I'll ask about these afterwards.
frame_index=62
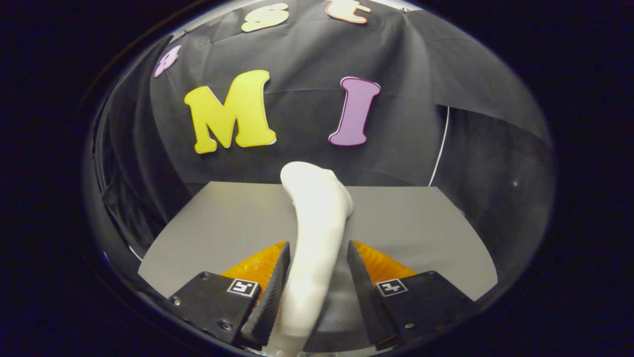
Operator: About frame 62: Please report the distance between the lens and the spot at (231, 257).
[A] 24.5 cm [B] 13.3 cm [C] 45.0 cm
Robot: [B] 13.3 cm
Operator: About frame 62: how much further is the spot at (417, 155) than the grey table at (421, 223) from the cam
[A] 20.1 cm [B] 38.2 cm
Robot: [B] 38.2 cm
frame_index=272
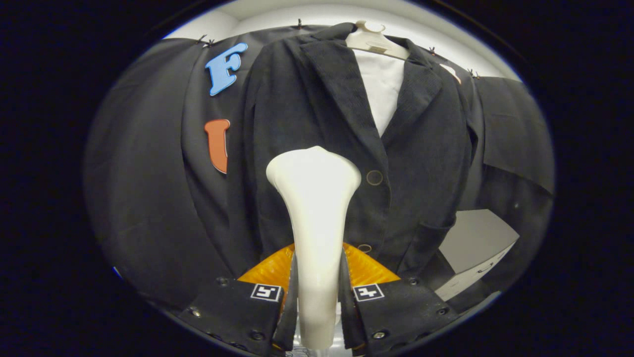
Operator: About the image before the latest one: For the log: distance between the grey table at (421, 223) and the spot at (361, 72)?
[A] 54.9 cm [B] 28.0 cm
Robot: [A] 54.9 cm
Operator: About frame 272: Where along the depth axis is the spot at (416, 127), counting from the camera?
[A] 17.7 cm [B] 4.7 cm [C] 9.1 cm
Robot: [A] 17.7 cm
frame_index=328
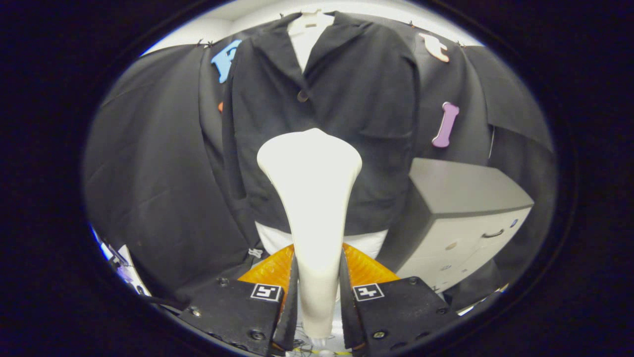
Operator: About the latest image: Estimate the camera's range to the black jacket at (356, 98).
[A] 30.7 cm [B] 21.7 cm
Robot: [B] 21.7 cm
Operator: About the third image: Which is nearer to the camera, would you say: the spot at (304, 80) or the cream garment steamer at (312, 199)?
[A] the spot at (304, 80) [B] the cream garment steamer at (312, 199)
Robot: [B] the cream garment steamer at (312, 199)
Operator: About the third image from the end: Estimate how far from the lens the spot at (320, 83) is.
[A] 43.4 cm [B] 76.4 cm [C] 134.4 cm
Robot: [A] 43.4 cm
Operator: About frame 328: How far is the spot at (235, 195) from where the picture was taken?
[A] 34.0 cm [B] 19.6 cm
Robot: [A] 34.0 cm
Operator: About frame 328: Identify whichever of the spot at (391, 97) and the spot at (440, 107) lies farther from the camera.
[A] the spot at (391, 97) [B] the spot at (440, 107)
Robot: [B] the spot at (440, 107)
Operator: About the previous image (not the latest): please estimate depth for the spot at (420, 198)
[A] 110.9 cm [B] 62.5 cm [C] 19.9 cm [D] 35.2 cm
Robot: [C] 19.9 cm
